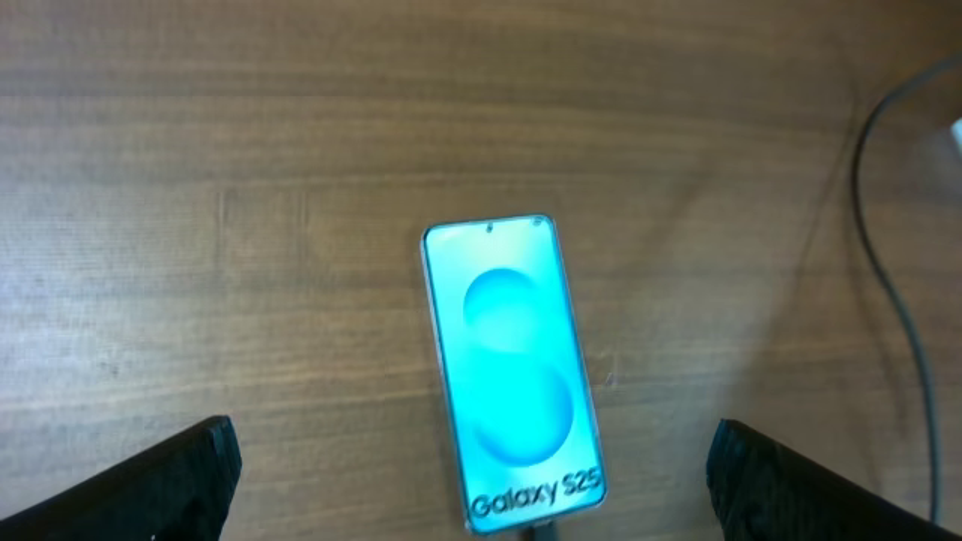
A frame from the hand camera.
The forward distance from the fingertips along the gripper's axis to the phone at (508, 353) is 5 inches.
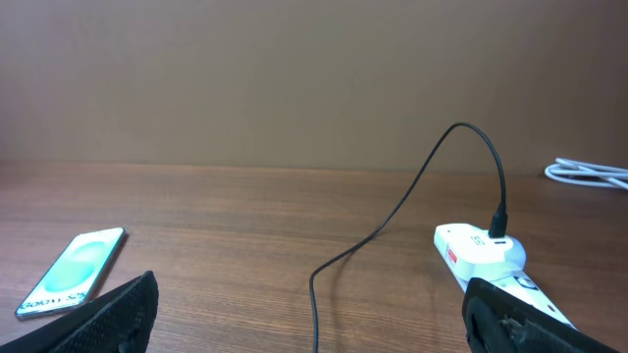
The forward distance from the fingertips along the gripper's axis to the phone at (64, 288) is 8 inches.
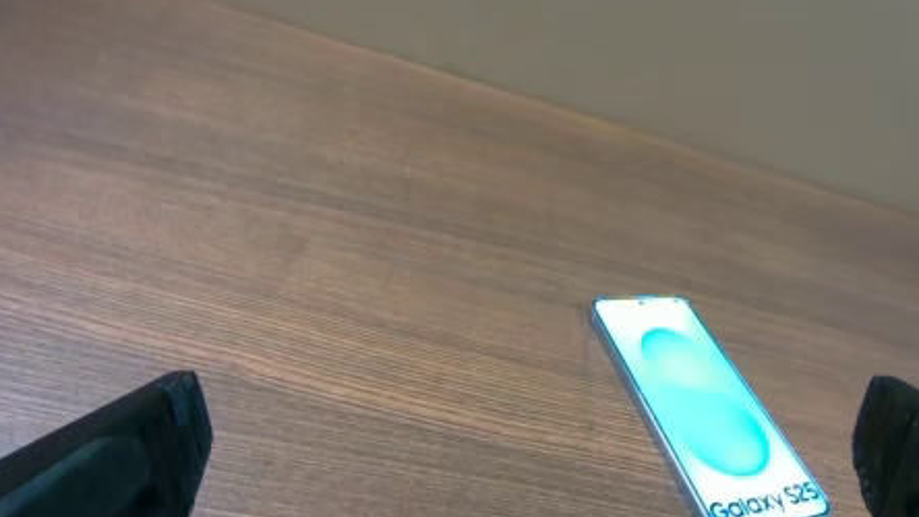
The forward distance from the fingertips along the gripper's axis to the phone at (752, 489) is 6 inches.
